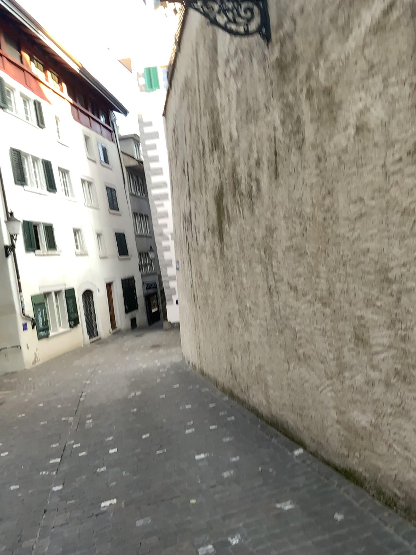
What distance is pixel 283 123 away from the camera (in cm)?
359

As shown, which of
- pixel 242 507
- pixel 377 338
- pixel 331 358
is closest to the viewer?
pixel 377 338

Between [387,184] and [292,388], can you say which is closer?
[387,184]

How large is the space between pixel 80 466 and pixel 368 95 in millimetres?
4130

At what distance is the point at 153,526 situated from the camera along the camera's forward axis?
116 inches

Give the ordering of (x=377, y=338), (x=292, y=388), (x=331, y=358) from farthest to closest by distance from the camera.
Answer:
(x=292, y=388) > (x=331, y=358) > (x=377, y=338)

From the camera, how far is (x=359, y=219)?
8.33ft

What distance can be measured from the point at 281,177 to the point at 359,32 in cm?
146

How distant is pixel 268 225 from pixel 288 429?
1.88m

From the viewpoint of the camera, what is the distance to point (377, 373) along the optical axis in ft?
8.47

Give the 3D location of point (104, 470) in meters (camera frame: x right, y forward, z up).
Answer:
(-0.96, 4.27, -1.85)

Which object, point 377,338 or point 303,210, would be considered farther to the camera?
point 303,210

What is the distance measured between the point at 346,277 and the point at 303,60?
152 centimetres

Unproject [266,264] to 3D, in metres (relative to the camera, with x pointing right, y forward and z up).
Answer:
(0.58, 4.45, 0.07)

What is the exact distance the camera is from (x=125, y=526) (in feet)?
9.98

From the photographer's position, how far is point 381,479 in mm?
2635

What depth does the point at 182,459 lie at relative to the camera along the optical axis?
4.13 m

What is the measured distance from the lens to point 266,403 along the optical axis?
4797 millimetres

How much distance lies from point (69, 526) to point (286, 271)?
2517 millimetres

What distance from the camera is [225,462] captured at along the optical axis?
3.90 meters

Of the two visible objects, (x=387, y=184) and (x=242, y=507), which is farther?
(x=242, y=507)

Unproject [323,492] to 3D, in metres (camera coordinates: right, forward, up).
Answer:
(0.75, 2.98, -1.43)

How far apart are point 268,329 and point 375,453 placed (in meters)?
1.94
